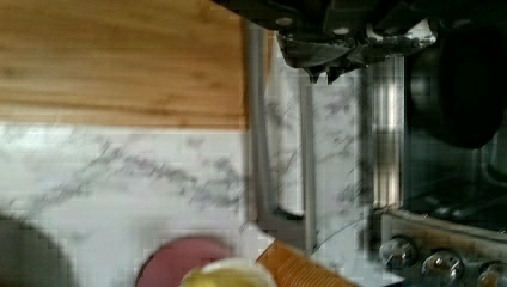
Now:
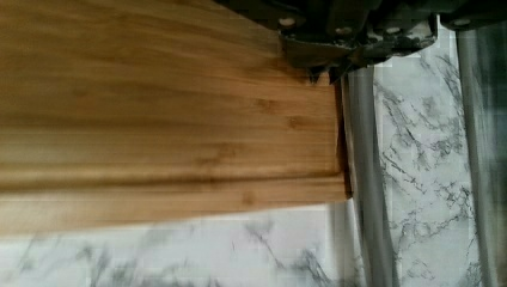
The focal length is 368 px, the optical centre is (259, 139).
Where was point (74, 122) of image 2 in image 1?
[97, 79]
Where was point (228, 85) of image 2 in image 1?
[176, 63]
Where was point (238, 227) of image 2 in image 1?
[182, 140]
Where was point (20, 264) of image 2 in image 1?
[71, 142]
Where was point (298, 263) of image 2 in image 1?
[218, 163]
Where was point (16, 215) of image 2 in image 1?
[71, 119]
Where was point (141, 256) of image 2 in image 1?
[128, 147]
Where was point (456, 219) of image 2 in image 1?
[339, 154]
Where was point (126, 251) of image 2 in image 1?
[120, 143]
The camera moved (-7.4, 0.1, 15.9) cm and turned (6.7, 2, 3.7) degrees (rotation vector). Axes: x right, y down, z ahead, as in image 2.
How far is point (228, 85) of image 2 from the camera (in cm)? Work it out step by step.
Match in image 1: (176, 63)
Lens distortion: small
With the camera's turn undone = (176, 63) rotated by (-6.7, -2, -3.7) degrees = (161, 112)
Disparity in x = 161 - 228 = -67 px
Pixels from centre = 161 - 259 = -98 px
Depth = (focal length · move right - pixels from centre · move ahead) / disparity = (368 · (-7.4) - (-98) · 15.9) / (-67) = (-2723.2 - (-1558.2)) / (-67) = -1165 / (-67) = 17.4 cm
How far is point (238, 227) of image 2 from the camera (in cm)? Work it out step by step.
Match in image 1: (182, 140)
Lens distortion: small
With the camera's turn undone = (182, 140) rotated by (-6.7, -2, -3.7) degrees = (169, 189)
Disparity in x = 169 - 238 = -69 px
Pixels from centre = 169 - 259 = -90 px
Depth = (focal length · move right - pixels from centre · move ahead) / disparity = (368 · (-7.4) - (-90) · 15.9) / (-69) = (-2723.2 - (-1431)) / (-69) = -1292.2 / (-69) = 18.7 cm
